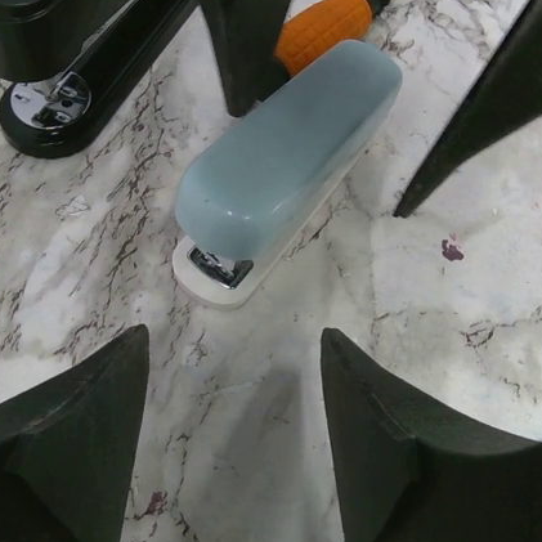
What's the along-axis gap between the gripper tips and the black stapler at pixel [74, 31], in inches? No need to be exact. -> approximately 3 in
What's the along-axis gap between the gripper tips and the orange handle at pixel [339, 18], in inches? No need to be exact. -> approximately 5 in
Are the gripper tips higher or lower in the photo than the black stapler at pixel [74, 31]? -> lower
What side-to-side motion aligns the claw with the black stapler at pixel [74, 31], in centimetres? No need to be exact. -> left by 5 cm
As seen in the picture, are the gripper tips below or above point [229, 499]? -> above
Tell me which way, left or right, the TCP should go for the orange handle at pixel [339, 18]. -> right
